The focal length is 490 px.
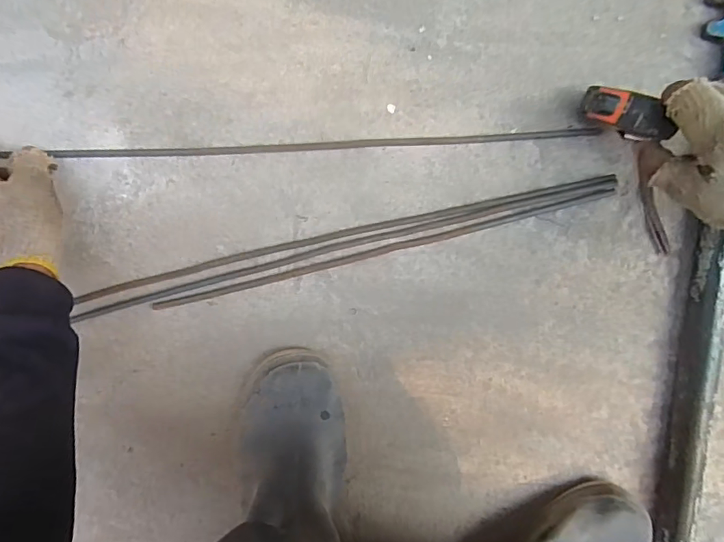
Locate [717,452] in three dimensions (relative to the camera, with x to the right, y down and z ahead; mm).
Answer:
(357, 184, 545)

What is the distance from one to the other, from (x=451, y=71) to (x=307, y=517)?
0.419 meters

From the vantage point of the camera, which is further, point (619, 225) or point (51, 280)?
point (619, 225)

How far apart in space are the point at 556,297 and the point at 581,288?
0.025 meters

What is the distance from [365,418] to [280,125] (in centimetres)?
30.3

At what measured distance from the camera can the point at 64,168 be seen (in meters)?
0.449

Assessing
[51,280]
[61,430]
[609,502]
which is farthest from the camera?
[609,502]

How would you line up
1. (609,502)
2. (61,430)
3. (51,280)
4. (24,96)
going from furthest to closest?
(609,502) > (24,96) > (51,280) > (61,430)

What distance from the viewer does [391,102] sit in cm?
46.3

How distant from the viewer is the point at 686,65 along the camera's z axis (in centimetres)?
48.6

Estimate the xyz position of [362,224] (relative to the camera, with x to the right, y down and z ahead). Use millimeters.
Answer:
(-2, -46, 478)

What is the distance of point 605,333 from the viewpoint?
20.22 inches

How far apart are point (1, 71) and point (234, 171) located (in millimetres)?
248

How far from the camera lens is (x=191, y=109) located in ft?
1.485

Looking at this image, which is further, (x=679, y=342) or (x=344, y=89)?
(x=679, y=342)

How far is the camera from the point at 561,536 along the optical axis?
488 millimetres

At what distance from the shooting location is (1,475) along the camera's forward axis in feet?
0.864

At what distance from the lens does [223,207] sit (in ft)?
1.532

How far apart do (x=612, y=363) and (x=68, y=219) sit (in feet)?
1.834

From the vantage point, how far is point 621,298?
1.671 feet

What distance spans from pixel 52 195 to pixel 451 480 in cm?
47.1

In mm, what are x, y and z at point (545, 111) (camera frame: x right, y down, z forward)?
(170, -151, 480)
